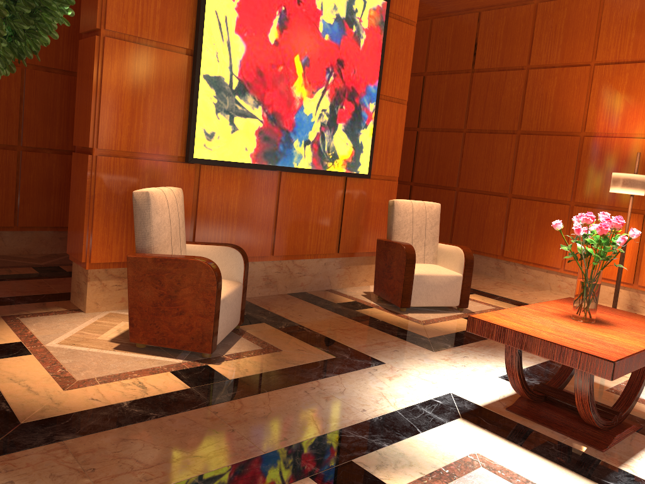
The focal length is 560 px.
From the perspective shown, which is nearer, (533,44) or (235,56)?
(235,56)

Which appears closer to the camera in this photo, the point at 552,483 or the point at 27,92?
the point at 552,483

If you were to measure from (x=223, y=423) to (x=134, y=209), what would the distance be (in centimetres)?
147

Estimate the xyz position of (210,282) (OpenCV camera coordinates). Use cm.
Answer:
(-65, 37, 326)

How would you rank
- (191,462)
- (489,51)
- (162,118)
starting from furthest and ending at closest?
(489,51) > (162,118) > (191,462)

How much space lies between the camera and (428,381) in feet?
11.0

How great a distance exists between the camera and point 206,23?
4.15 m

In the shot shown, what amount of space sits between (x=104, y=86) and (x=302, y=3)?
1.84 m

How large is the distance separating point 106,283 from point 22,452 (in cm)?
197

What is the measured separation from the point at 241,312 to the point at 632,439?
2447 mm

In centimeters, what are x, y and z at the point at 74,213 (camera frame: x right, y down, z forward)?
(-179, -5, 403)

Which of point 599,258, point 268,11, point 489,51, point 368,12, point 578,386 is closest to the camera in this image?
point 578,386

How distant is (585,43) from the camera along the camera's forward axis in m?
6.40

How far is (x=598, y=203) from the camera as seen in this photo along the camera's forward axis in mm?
6278

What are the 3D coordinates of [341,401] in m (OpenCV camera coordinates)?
(0.10, 0.96, 2.94)

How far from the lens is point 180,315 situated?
10.8 feet

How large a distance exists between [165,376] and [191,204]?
1657 mm

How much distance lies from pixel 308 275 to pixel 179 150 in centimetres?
179

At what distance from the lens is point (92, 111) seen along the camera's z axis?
380cm

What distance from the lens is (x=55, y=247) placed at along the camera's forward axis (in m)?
5.87

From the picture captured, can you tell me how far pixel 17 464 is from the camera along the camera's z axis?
2.08m

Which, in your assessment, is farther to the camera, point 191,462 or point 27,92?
point 27,92

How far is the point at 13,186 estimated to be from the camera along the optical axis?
548 cm
